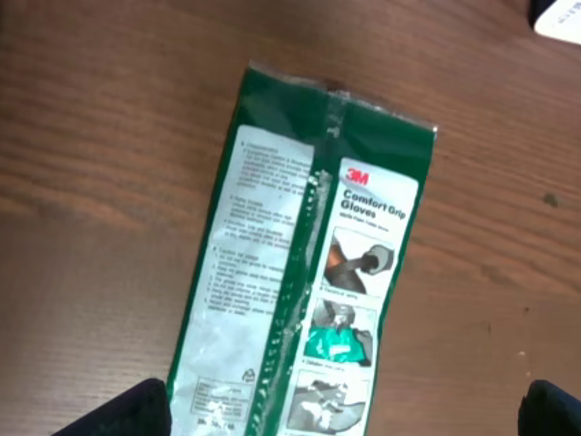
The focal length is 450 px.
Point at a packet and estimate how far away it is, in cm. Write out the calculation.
Pixel: (325, 163)
Edges: (195, 276), (383, 320)
Span in pixels = sqrt((383 - 195)^2 + (320 - 276)^2) = 193 px
Physical span ≈ 12.5 cm
Depth = focal length * physical span / span in pixels = 450 * 12.5 / 193 = 29.1 cm
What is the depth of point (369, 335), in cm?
29.8
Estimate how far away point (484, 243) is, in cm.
34.5
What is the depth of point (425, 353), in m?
0.329
